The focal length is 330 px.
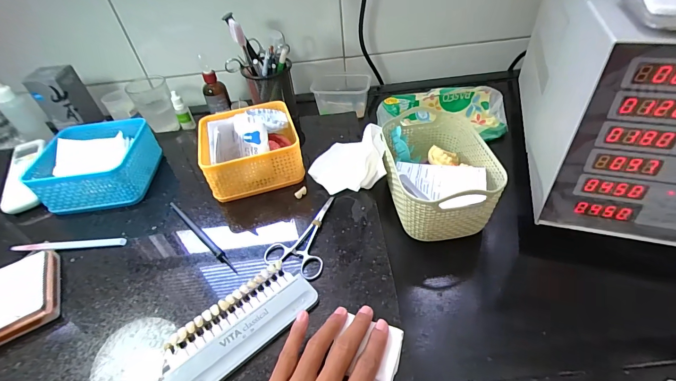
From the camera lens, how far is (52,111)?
568 millimetres

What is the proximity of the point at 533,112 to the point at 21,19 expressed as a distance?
1.026 meters

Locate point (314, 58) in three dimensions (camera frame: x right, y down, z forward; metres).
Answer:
(-0.048, -0.263, 0.670)

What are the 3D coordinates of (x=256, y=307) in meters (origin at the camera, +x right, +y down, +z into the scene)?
(-0.082, 0.118, 0.335)

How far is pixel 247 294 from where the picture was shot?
0.347 metres

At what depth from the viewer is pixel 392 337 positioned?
298 mm

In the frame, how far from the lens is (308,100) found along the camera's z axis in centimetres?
69.3

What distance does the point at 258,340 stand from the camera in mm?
312

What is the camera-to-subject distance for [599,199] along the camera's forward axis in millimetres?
348

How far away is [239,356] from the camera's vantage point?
0.995 feet

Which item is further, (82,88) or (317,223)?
(82,88)

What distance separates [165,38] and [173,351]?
676 millimetres

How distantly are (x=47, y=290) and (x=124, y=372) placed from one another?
13.7cm

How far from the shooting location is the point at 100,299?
36.4 cm

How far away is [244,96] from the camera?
66.0cm

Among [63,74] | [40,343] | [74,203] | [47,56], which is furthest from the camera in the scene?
[47,56]

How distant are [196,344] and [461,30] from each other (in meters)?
0.706

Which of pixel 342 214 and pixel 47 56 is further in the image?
pixel 47 56

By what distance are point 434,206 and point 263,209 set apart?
225 millimetres

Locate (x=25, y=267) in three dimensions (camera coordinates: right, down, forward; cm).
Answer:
(-39.2, 9.7, 41.9)

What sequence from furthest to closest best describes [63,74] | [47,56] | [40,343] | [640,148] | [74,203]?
[47,56]
[63,74]
[74,203]
[40,343]
[640,148]

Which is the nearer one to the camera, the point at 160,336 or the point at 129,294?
the point at 160,336

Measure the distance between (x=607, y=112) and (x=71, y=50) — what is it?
43.61 inches
